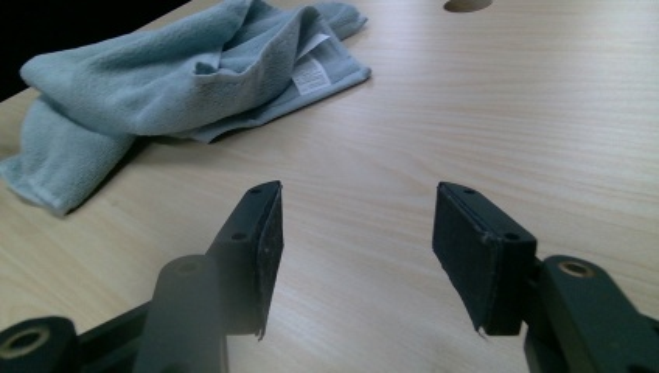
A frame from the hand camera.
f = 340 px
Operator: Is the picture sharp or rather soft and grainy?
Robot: rather soft and grainy
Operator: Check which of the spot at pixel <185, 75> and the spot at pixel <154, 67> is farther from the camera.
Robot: spot at pixel <154, 67>
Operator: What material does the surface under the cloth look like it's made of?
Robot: wood
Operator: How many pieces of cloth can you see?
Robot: one
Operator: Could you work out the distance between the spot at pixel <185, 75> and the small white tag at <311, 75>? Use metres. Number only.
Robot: 0.106
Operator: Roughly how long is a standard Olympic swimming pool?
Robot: about 50 metres
